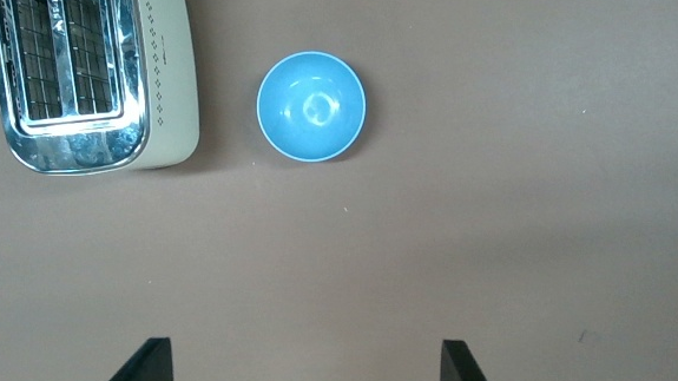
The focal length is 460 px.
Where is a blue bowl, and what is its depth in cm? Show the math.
Position in the image: (311, 96)
Endpoints: (311, 52), (311, 161)
Size in pixels = 161 - 52 = 109 px
True size ~ 13.5 cm
Distance from the camera = focal length * true size / size in pixels = 460 * 13.5 / 109 = 57.0 cm
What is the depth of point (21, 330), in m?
0.657
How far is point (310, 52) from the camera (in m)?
0.558
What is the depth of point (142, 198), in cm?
63.3
